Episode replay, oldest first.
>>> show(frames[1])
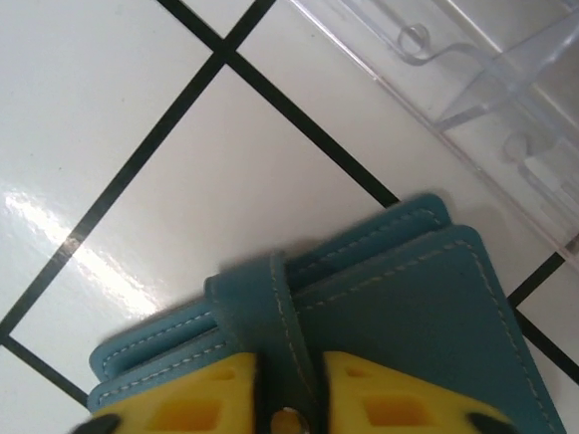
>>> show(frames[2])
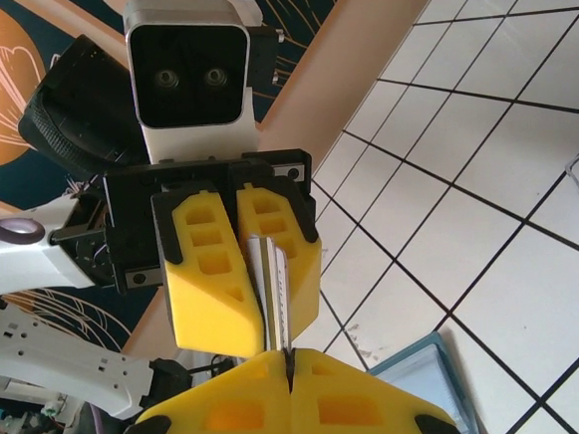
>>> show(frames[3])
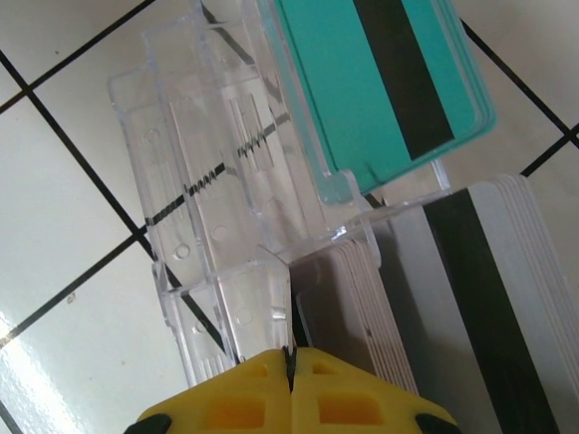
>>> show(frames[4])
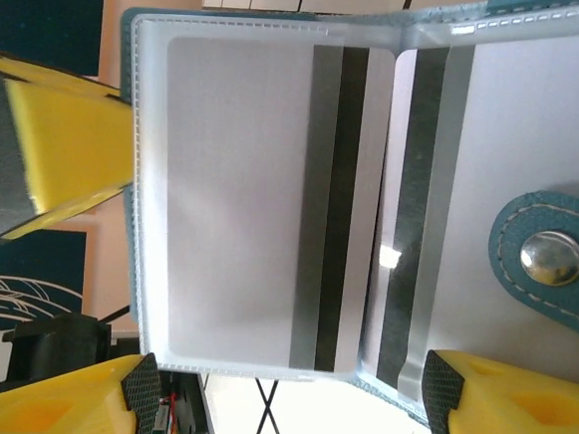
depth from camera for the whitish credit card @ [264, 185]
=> Around 10.2 cm
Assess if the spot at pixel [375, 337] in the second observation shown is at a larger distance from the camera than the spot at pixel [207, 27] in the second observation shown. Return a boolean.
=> True
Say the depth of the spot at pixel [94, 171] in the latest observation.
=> Around 10.9 cm
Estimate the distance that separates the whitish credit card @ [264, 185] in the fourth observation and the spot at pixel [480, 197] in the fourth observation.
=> Around 5.2 cm
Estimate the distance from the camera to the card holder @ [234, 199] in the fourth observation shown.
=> Around 10.3 cm
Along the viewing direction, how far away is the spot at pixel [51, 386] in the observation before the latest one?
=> Around 18.1 cm
